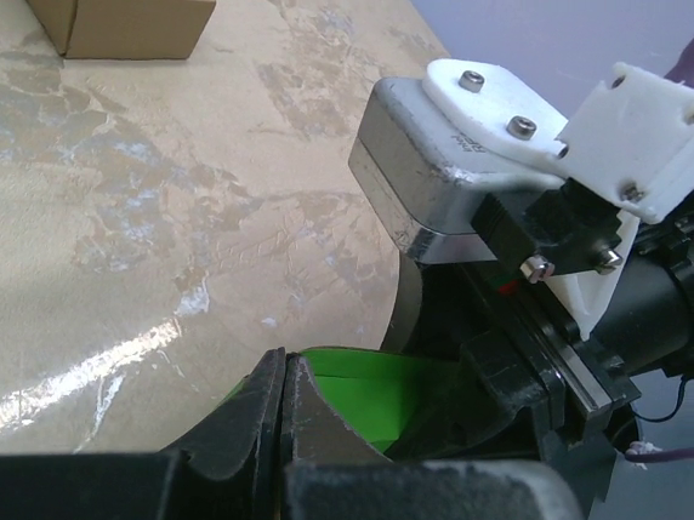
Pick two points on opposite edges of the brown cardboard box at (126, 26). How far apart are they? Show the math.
Real size: about 9.7 cm
Endpoints: (44, 26), (204, 26)
Size in pixels = 204 - 44 = 160 px
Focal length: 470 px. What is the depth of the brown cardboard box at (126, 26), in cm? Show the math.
Depth = focal length * real size / size in pixels = 470 * 9.7 / 160 = 28.5 cm
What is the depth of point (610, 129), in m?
0.076
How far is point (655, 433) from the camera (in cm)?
48.9
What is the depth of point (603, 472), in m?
0.401
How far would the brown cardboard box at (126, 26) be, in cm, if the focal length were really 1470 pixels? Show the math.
Depth = focal length * real size / size in pixels = 1470 * 9.7 / 160 = 89.1 cm
